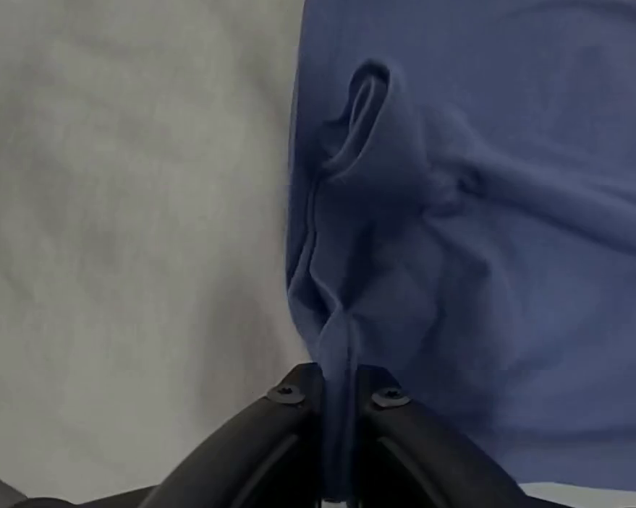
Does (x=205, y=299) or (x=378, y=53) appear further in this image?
(x=378, y=53)

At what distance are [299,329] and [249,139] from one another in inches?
2.79

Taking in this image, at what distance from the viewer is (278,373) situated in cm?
11.9

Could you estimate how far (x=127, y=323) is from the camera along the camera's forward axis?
12.2 cm

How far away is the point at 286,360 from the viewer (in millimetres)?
121

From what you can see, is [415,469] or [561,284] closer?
[415,469]

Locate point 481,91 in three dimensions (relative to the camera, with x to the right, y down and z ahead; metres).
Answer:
(0.076, -0.074, 0.170)

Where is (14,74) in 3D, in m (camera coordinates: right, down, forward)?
(-0.153, -0.081, 0.155)

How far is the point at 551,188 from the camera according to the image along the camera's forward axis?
0.149m

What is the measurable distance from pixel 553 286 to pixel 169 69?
0.600 feet

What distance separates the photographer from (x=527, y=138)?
6.41 inches

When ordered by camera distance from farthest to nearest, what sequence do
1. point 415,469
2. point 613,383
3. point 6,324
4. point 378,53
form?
point 378,53
point 613,383
point 6,324
point 415,469

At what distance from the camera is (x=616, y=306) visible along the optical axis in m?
0.146

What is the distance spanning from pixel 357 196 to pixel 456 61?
9.5 cm

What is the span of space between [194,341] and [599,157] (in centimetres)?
18.9

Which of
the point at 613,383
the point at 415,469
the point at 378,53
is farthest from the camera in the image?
the point at 378,53

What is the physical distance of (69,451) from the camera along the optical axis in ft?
0.352

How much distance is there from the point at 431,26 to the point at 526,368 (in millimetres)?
167

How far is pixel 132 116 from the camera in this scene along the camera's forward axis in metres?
0.148

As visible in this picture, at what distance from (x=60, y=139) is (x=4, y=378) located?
0.094 metres

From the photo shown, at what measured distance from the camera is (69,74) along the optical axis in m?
0.155

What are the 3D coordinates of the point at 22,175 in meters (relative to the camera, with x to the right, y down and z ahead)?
(-0.119, -0.026, 0.137)

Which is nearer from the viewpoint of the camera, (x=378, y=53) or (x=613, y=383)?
(x=613, y=383)
